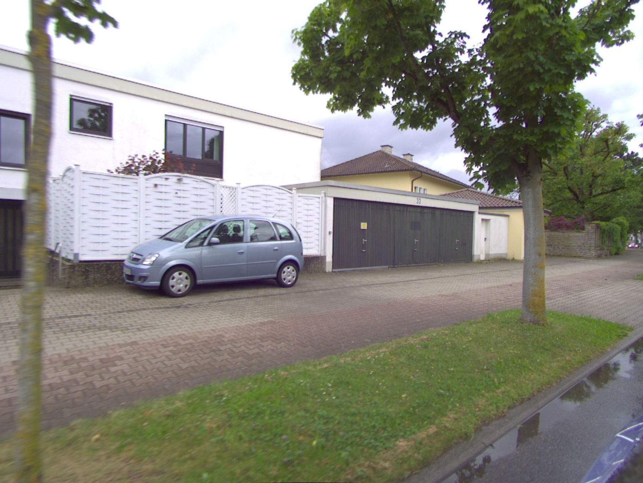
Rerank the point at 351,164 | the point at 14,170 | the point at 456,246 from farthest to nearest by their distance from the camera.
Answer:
the point at 351,164 > the point at 456,246 > the point at 14,170

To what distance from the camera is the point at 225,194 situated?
1030cm

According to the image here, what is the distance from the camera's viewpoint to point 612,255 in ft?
88.1

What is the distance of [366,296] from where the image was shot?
8387 millimetres

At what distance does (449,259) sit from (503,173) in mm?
11775

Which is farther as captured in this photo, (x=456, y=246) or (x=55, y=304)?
(x=456, y=246)

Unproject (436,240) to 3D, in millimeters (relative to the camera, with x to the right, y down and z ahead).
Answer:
(4841, -34, 16956)

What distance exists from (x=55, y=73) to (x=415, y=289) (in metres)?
8.61

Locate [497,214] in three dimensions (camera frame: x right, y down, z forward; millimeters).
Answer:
(8829, -1298, 20364)

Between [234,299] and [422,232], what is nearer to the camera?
[234,299]

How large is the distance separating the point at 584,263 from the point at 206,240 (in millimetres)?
19121

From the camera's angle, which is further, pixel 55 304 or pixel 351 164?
pixel 351 164

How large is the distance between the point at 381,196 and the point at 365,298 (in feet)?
22.0

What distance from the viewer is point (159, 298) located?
7.33 m

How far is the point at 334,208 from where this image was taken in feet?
42.3

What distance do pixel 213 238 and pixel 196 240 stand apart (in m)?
1.56

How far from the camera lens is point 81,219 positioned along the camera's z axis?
8.09m

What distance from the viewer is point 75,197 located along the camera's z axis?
8.01 m

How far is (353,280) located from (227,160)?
29.6 feet

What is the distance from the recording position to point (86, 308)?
6266 mm

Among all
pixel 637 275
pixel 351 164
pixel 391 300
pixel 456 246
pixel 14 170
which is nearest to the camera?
pixel 391 300

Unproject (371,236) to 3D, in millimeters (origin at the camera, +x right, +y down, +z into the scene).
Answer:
(1764, -162, 14109)

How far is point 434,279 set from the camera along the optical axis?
11595mm
